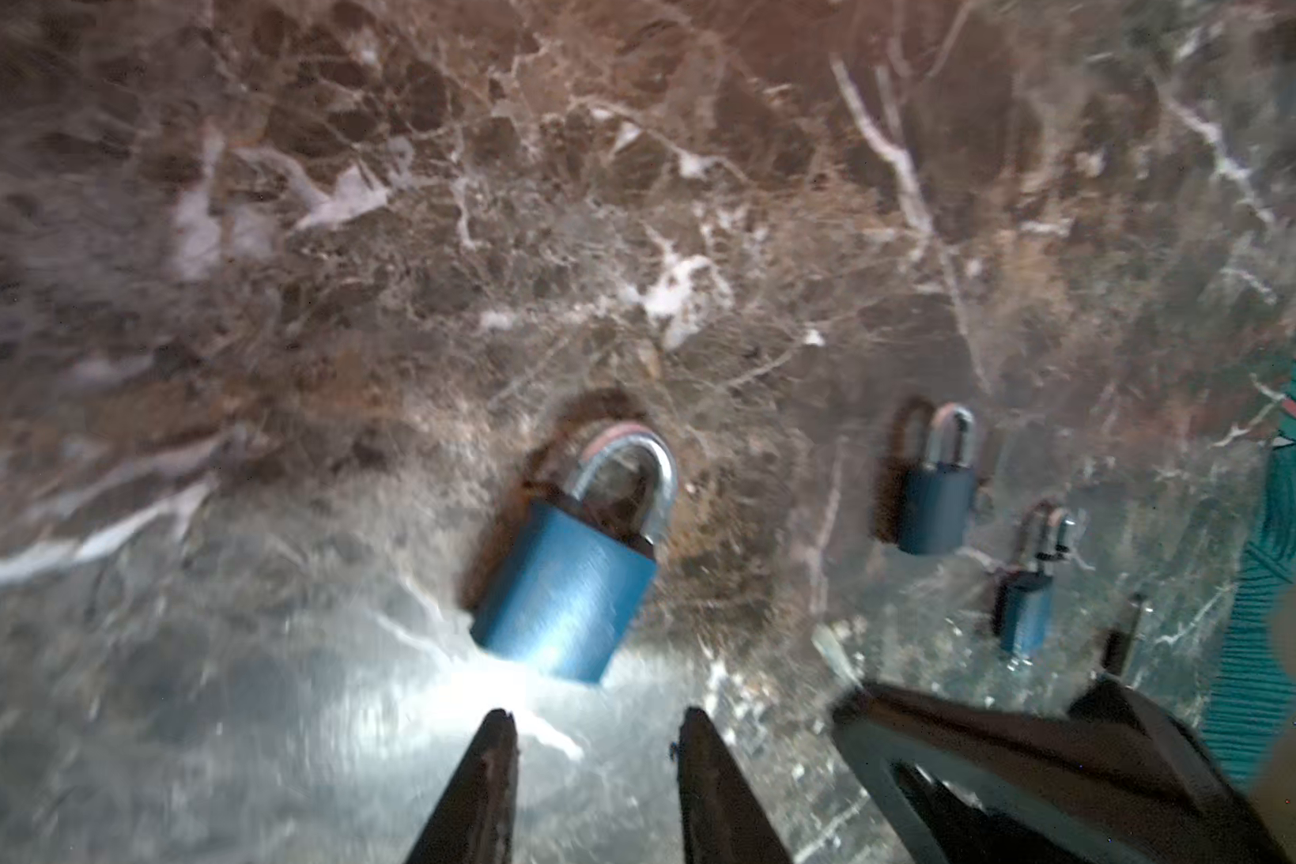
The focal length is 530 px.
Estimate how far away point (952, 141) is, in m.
0.213
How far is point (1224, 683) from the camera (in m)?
0.582
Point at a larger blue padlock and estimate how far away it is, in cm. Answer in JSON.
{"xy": [559, 606], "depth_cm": 14.2}
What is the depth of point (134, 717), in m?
0.116
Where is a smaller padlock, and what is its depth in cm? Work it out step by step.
Pixel: (938, 481)
Edges: (925, 554), (957, 404)
Span in the image = sqrt((957 - 925)**2 + (554 - 404)**2) = 153 px
Real span ~ 6.3 cm
Depth = focal length * real span / span in the image = 530 * 6.3 / 153 = 21.8 cm
